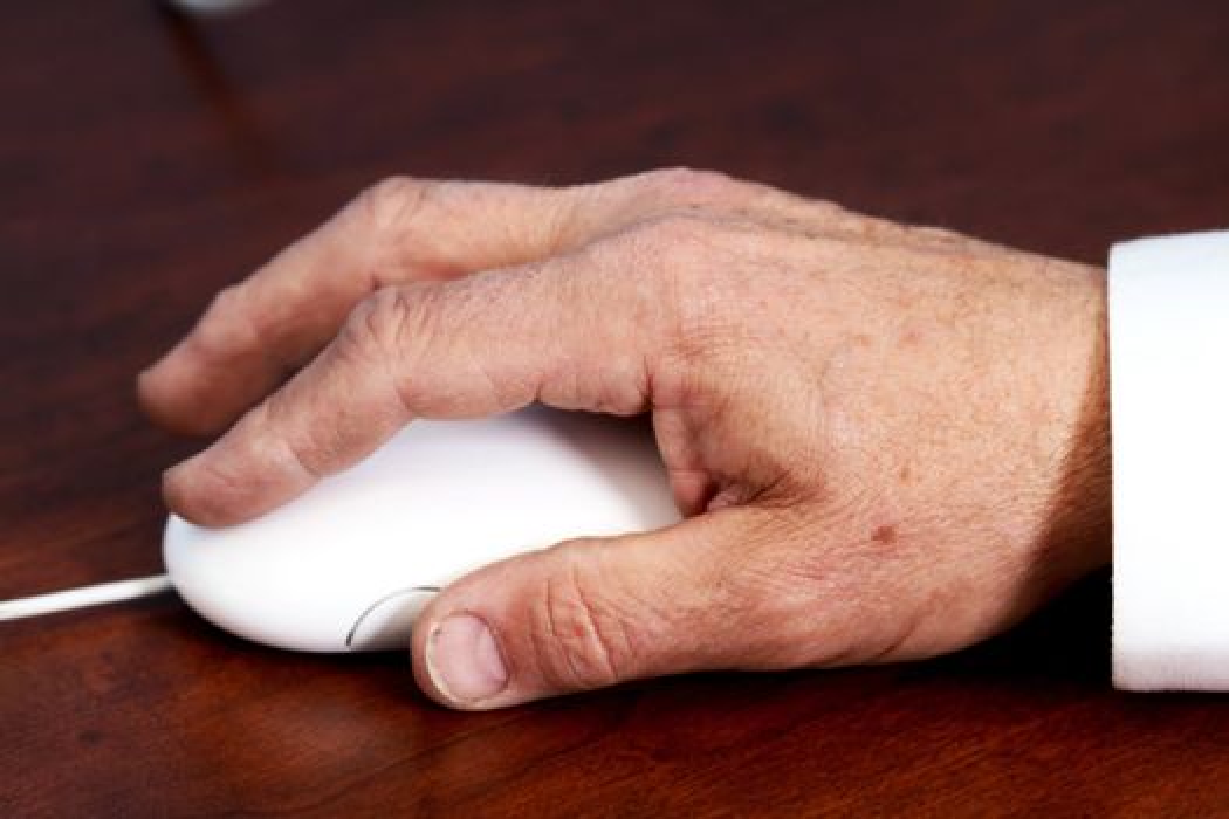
[request] In this image, is the mouse button narrower than 3 cm?
[reply] yes
